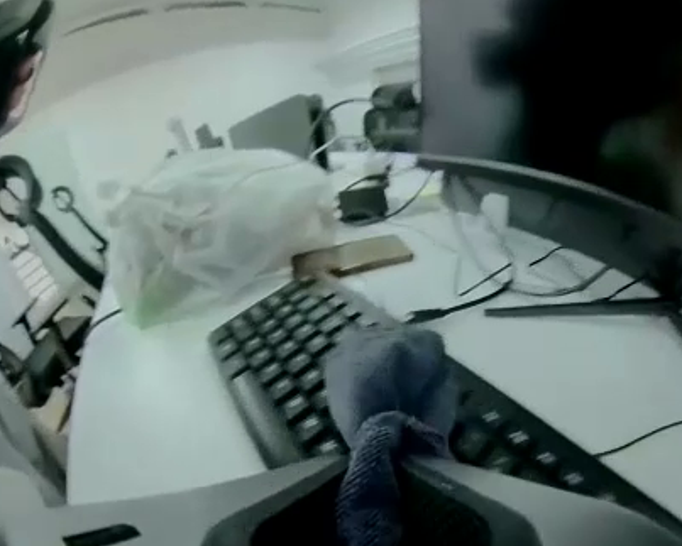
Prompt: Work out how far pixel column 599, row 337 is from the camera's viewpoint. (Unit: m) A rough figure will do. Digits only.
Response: 0.15

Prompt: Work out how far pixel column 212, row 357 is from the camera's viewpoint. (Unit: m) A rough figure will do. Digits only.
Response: 0.23

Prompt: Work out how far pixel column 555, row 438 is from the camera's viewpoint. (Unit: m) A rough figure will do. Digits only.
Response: 0.09

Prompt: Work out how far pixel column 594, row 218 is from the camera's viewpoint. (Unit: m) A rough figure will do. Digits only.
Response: 0.22

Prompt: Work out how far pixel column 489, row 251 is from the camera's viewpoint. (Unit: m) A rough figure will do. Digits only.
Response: 0.30

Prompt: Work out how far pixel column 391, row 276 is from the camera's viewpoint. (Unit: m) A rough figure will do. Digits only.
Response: 0.29

